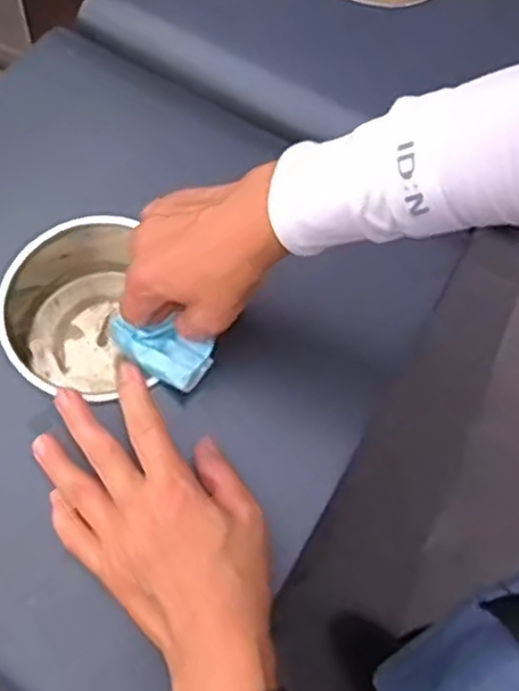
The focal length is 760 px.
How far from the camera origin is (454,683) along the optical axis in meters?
0.455

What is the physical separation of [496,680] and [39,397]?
279 mm

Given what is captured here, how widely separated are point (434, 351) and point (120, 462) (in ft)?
3.727

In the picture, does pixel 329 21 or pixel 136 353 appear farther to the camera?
pixel 329 21

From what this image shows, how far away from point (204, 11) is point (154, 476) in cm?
42.9

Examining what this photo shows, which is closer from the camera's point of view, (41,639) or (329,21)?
(41,639)

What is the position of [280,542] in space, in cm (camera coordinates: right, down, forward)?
(0.9, 10.1, 43.0)

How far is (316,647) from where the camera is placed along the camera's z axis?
128.1 cm

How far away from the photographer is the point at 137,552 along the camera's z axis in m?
0.384

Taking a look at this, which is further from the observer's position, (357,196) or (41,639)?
(41,639)

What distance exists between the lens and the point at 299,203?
13.90 inches

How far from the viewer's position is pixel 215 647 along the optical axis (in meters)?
0.365

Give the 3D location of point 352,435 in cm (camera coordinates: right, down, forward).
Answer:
(5.2, 4.9, 46.9)

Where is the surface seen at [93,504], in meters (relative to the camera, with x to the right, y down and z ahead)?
(-0.088, 0.081, 0.408)

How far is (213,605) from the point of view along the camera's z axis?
0.369 meters

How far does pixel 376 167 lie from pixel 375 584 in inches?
43.00

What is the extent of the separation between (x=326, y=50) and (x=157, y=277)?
0.354 m

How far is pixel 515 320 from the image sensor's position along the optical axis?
58.02 inches

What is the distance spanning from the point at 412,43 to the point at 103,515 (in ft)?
1.559

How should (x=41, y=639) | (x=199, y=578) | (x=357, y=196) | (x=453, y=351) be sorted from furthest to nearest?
(x=453, y=351) > (x=41, y=639) > (x=199, y=578) > (x=357, y=196)

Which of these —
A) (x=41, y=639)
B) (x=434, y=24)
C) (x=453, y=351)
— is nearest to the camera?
(x=41, y=639)

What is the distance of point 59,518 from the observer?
0.411 meters

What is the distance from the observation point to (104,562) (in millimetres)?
399
